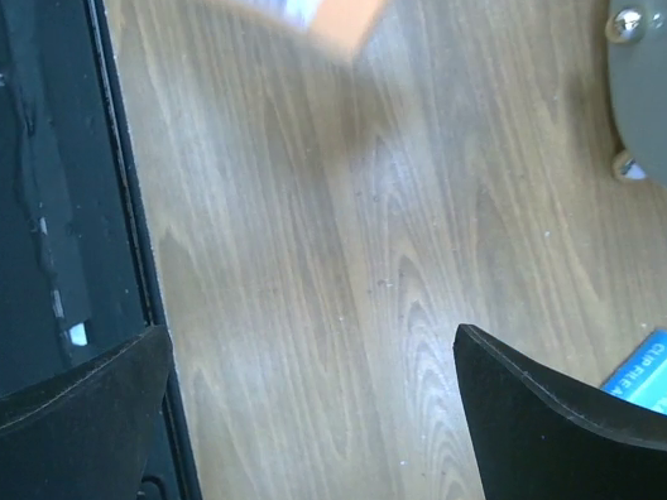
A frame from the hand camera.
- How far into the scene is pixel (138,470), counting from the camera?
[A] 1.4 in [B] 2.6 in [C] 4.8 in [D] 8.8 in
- C
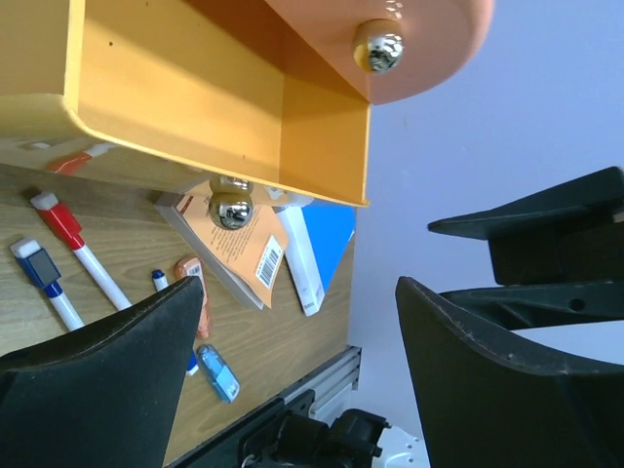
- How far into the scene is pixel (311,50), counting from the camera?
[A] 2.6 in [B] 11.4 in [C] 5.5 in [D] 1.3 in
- B
